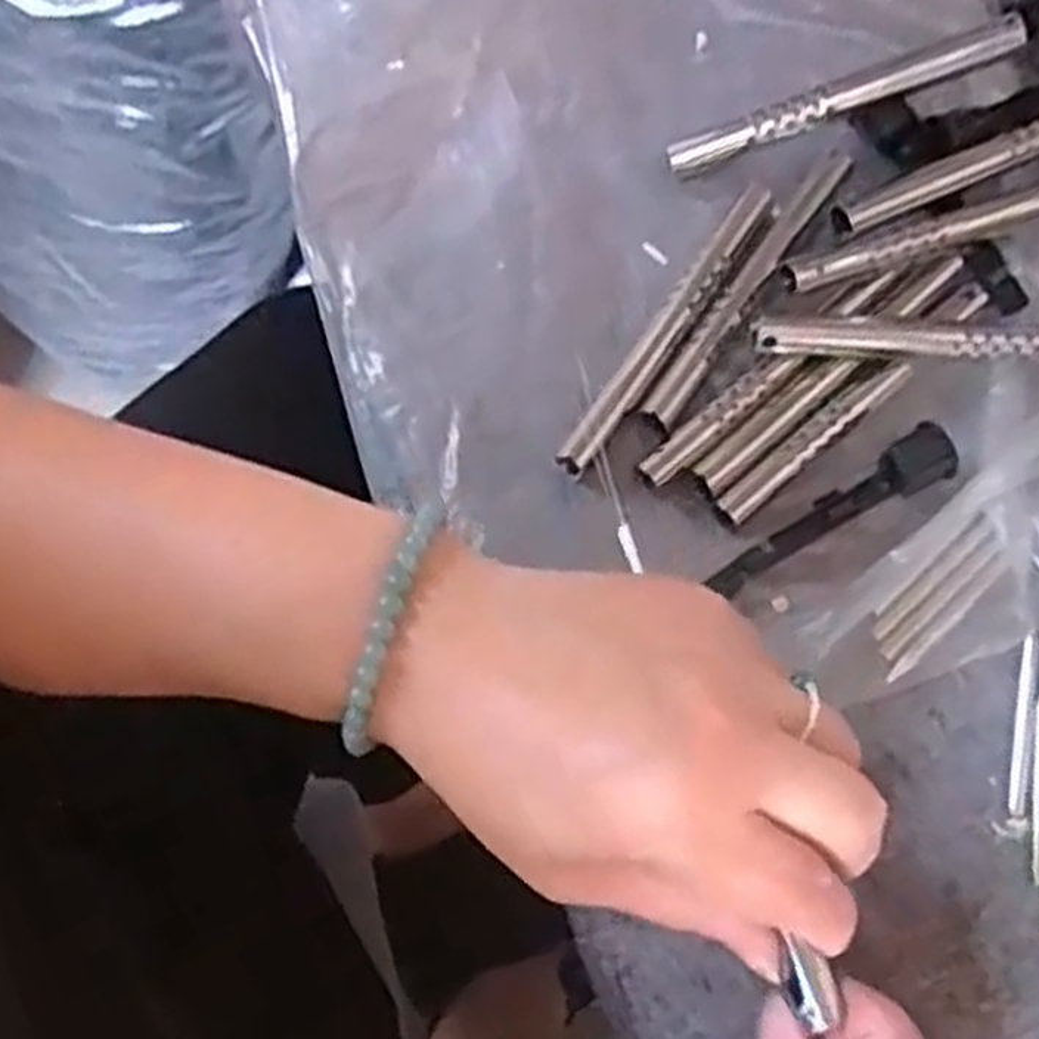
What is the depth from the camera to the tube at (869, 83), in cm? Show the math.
Edge pixels: (666, 164), (1026, 28)
Actual span across the line of sight ~ 11.8 cm
Apparent span = sqrt((1026 - 666)**2 + (164 - 28)**2) = 385 px
Focal length ~ 1160 px
Depth = focal length * actual span / apparent span = 1160 * 11.8 / 385 = 35.6 cm
